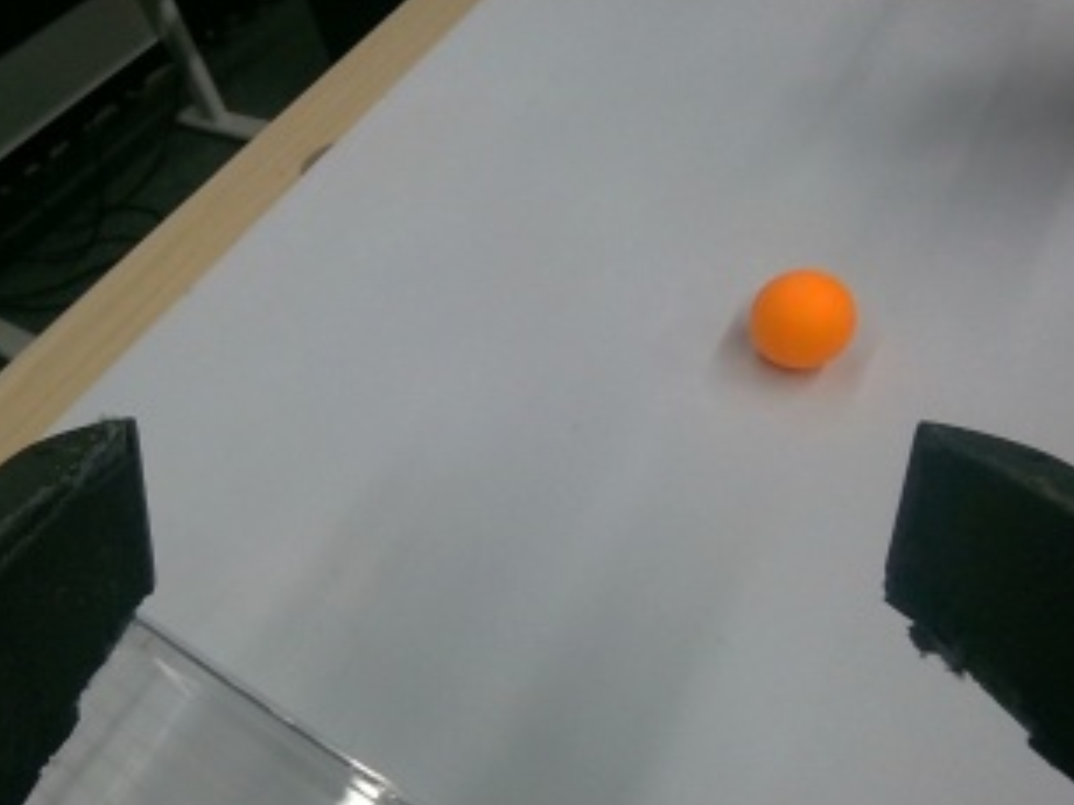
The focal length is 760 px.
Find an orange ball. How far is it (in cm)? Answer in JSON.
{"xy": [802, 316], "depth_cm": 29.6}
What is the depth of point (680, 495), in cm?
29.9
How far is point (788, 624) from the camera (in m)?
0.26
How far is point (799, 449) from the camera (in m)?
0.30
